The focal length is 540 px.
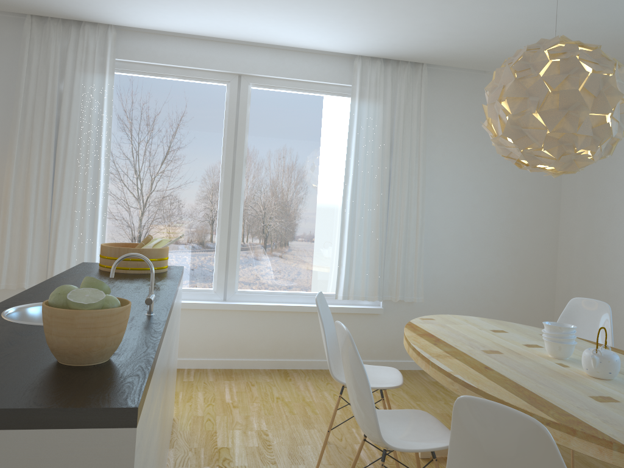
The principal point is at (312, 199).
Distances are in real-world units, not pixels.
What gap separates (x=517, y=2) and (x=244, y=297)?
301 cm

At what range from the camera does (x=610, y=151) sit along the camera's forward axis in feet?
7.80

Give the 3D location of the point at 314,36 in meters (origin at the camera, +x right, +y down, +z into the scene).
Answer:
(0.02, -1.27, 4.20)

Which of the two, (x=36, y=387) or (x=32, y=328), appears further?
(x=32, y=328)

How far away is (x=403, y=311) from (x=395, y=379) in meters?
1.87

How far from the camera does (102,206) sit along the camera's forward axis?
4250 mm

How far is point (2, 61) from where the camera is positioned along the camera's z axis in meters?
4.15

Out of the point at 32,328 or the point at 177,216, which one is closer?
the point at 32,328

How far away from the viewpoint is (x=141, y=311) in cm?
195

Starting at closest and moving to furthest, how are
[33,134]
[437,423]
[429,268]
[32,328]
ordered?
[32,328] → [437,423] → [33,134] → [429,268]

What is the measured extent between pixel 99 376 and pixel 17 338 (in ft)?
1.42

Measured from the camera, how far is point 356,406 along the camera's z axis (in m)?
2.15

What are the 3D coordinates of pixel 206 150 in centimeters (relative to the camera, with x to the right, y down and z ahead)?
(-88, -42, 454)

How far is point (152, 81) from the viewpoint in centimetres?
445

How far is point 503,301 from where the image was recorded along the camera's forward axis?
496 cm

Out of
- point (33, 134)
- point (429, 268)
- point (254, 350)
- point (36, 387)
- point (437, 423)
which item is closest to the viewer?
point (36, 387)

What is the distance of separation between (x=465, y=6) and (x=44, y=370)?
3.13 m

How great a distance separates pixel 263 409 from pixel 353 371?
1736mm

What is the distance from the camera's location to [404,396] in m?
4.07

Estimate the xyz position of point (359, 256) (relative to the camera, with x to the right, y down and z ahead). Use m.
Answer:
(0.41, 0.48, 4.59)

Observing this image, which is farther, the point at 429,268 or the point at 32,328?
the point at 429,268

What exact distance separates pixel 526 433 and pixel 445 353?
1.23m

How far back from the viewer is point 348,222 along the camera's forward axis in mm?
4599
